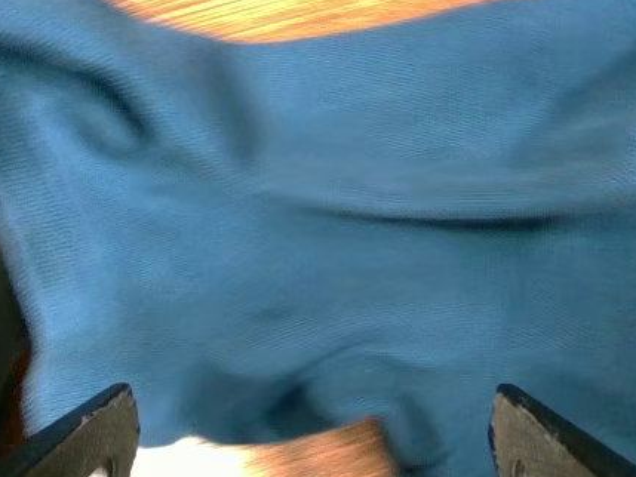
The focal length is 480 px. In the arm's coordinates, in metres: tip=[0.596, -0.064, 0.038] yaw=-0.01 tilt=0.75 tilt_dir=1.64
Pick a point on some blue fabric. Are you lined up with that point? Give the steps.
Blue fabric: pixel (338, 228)
Going straight down, the gripper lands at: (324, 399)
Gap right in the picture ≈ 0.004 m
Gap up in the picture ≈ 0.052 m
Picture right, in the arm's axes = (cos(yaw), sin(yaw)) = (cos(-0.01), sin(-0.01)) = (1.000, -0.010)
Picture up, in the arm's axes = (-sin(yaw), cos(yaw)) = (0.010, 1.000)
Move = gap right · picture right + gap up · picture up = 0.004 · (1.000, -0.010) + 0.052 · (0.010, 1.000) = (0.005, 0.052) m
Goal = tip + move = (0.596, -0.064) + (0.005, 0.052) = (0.601, -0.012) m
Distance to move = √(0.005² + 0.052²) = 0.052 m
Lined up (within 0.02 m)? 0.052 ≥ 0.02, so no
